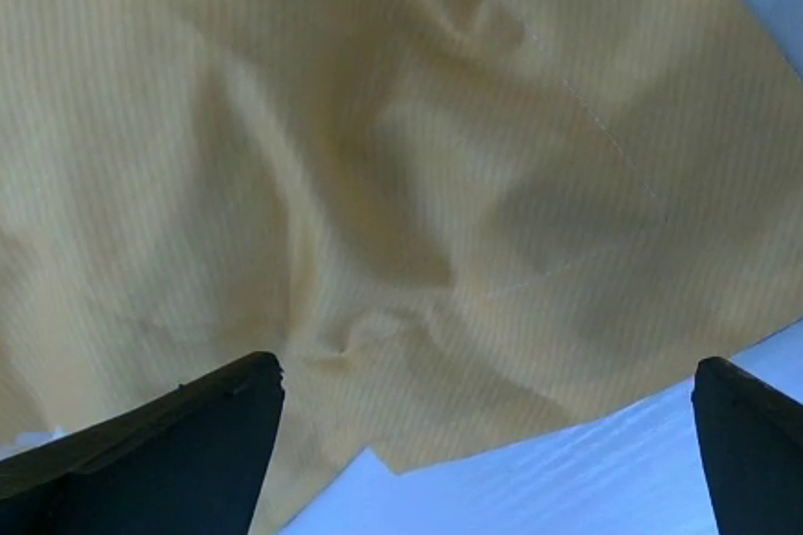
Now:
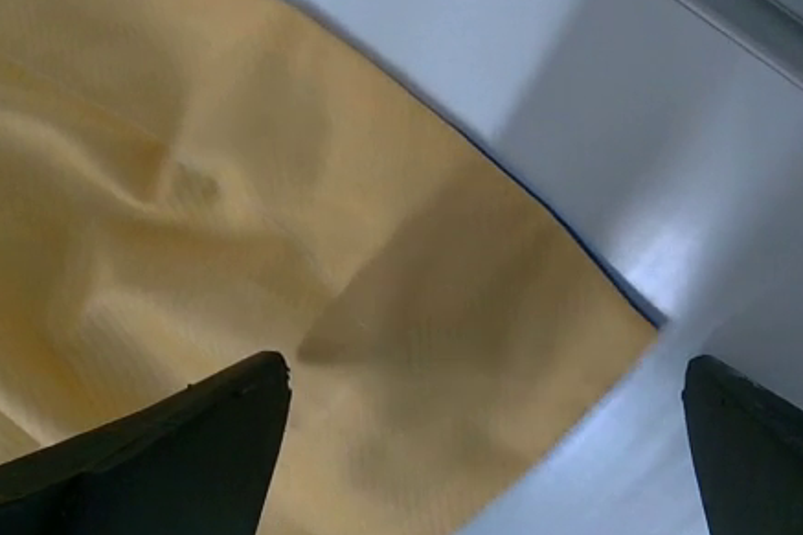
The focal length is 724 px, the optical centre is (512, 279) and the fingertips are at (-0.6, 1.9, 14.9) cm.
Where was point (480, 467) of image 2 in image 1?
[697, 342]
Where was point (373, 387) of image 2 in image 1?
[637, 247]
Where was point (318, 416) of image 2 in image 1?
[566, 265]
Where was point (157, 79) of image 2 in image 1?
out of view
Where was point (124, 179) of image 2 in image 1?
[446, 4]
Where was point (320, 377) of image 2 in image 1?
[587, 227]
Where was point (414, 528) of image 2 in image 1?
[617, 384]
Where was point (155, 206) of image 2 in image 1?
[468, 37]
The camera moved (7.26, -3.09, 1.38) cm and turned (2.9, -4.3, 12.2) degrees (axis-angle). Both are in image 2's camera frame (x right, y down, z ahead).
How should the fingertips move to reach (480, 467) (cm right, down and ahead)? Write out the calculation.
Same point in image 1: (697, 342)
Lens distortion: small
Corrected for the turn = (697, 342) rotated by (-2.9, 4.3, -12.2) degrees = (770, 333)
Parallax in x = 770 - 480 = 290 px
Pixels from centre = 770 - 512 = 258 px
Depth = (focal length * move right - pixels from centre * move ahead) / parallax = (724 * 7.26 - 258 * 1.38) / 290 = (5256.24 - 356.04) / 290 = 4900.2 / 290 = 16.9 cm
Right of the camera = (x - centre x) * depth / focal length = (480 - 512) * 16.9 / 724 = -0.7 cm
Down from the camera = (y - centre y) * depth / focal length = (467 - 279) * 16.9 / 724 = 4.4 cm
From the fingertips = (right, down, depth) - fingertips = (-0.7, 4.4, 16.9) - (-0.6, 1.9, 14.9) = (-0.1, 2.5, 2.0) cm
Between the fingers? no
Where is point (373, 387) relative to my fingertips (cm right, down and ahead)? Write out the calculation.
Same point in image 1: (637, 247)
Lens distortion: small
Corrected for the turn = (637, 247) rotated by (-2.9, 4.3, -12.2) degrees = (687, 251)
Parallax in x = 687 - 373 = 314 px
Pixels from centre = 687 - 512 = 175 px
Depth = (focal length * move right - pixels from centre * move ahead) / parallax = (724 * 7.26 - 175 * 1.38) / 314 = (5256.24 - 241.5) / 314 = 5014.74 / 314 = 16.0 cm
Right of the camera = (x - centre x) * depth / focal length = (373 - 512) * 16.0 / 724 = -3.1 cm
Down from the camera = (y - centre y) * depth / focal length = (387 - 279) * 16.0 / 724 = 2.4 cm
From the fingertips = (right, down, depth) - fingertips = (-3.1, 2.4, 16.0) - (-0.6, 1.9, 14.9) = (-2.5, 0.5, 1.1) cm
Between the fingers? maybe
